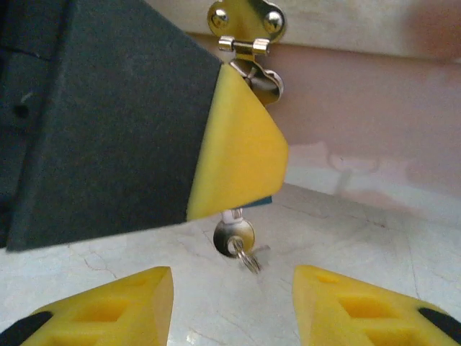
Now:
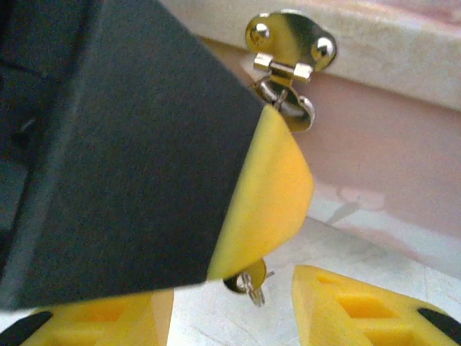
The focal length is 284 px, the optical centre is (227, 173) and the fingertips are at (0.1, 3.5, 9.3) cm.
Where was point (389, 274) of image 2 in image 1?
[381, 254]
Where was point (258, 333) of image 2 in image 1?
[251, 327]
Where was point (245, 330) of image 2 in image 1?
[238, 325]
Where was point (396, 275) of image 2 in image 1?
[387, 255]
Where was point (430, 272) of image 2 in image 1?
[415, 248]
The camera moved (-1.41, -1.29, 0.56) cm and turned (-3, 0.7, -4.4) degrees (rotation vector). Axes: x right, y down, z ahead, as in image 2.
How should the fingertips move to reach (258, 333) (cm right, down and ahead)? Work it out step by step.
In image 1: (251, 327)
Lens distortion: small
With the camera's turn undone = (251, 327) rotated by (3, -0.7, 4.4) degrees = (236, 309)
Disparity in y = 309 − 333 = -24 px
Pixels from centre = 309 − 173 = 136 px
Depth = (focal length × move down − pixels from centre × move ahead) ÷ disparity = (284 × (-1.29) − 136 × 0.56) ÷ (-24) = (-366.36 − 76.16) ÷ (-24) = -442.52 ÷ (-24) = 18.4 cm
Right of the camera = (x − centre x) × depth ÷ focal length = (258 − 227) × 18.4 ÷ 284 = 2.0 cm
Down from the camera = (y − centre y) × depth ÷ focal length = (333 − 173) × 18.4 ÷ 284 = 10.4 cm
Offset = (right, down, depth) − fingertips = (2.0, 10.4, 18.4) − (0.1, 3.5, 9.3) = (1.9, 6.9, 9.1) cm
Between the fingers? no
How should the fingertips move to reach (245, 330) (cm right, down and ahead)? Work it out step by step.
In image 1: (238, 325)
Lens distortion: small
With the camera's turn undone = (238, 325) rotated by (3, -0.7, 4.4) degrees = (223, 307)
Disparity in y = 307 − 330 = -23 px
Pixels from centre = 307 − 173 = 134 px
Depth = (focal length × move down − pixels from centre × move ahead) ÷ disparity = (284 × (-1.29) − 134 × 0.56) ÷ (-23) = (-366.36 − 75.04) ÷ (-23) = -441.4 ÷ (-23) = 19.2 cm
Right of the camera = (x − centre x) × depth ÷ focal length = (245 − 227) × 19.2 ÷ 284 = 1.2 cm
Down from the camera = (y − centre y) × depth ÷ focal length = (330 − 173) × 19.2 ÷ 284 = 10.6 cm
Offset = (right, down, depth) − fingertips = (1.2, 10.6, 19.2) − (0.1, 3.5, 9.3) = (1.1, 7.1, 9.9) cm
Between the fingers? no
